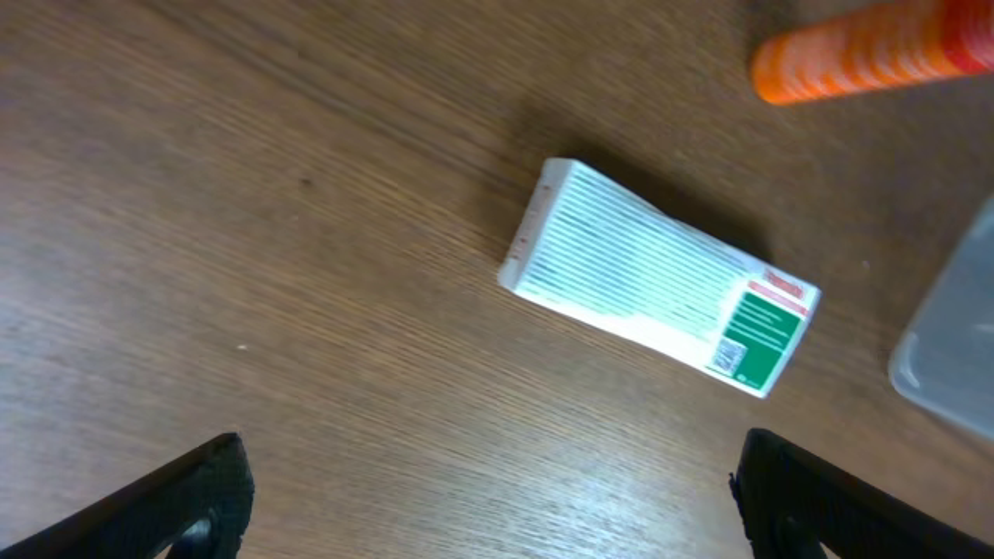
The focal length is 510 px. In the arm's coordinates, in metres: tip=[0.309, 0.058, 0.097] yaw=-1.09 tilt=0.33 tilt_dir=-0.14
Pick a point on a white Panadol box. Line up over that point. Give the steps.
White Panadol box: pixel (609, 263)
Where the gripper would land: (442, 312)
Offset right in the image ≈ 0.056 m
Offset up in the image ≈ 0.024 m
Image right, in the arm's axes = (cos(yaw), sin(yaw)) = (cos(-1.09), sin(-1.09)) = (0.462, -0.887)
Image up, in the arm's axes = (-sin(yaw), cos(yaw)) = (0.887, 0.462)
Move = offset right * image right + offset up * image up = 0.056 * (0.462, -0.887) + 0.024 * (0.887, 0.462) = (0.047, -0.039) m
Target = tip + move = (0.309, 0.058) + (0.047, -0.039) = (0.356, 0.019) m
Length of the move = sqrt(0.047^2 + (-0.039)^2) = 0.061 m
Lined up before moving (within 0.02 m)? 0.061 >= 0.02, so no
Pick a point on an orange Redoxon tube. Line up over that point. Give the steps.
Orange Redoxon tube: pixel (909, 41)
Where the gripper would land: (442, 312)
Offset right in the image ≈ 0.130 m
Offset up in the image ≈ 0.093 m
Image right, in the arm's axes = (cos(yaw), sin(yaw)) = (cos(-1.09), sin(-1.09)) = (0.462, -0.887)
Image up, in the arm's axes = (-sin(yaw), cos(yaw)) = (0.887, 0.462)
Move = offset right * image right + offset up * image up = 0.130 * (0.462, -0.887) + 0.093 * (0.887, 0.462) = (0.143, -0.072) m
Target = tip + move = (0.309, 0.058) + (0.143, -0.072) = (0.452, -0.014) m
Length of the move = sqrt(0.143^2 + (-0.072)^2) = 0.160 m
Lined up before moving (within 0.02 m)? 0.160 >= 0.02, so no
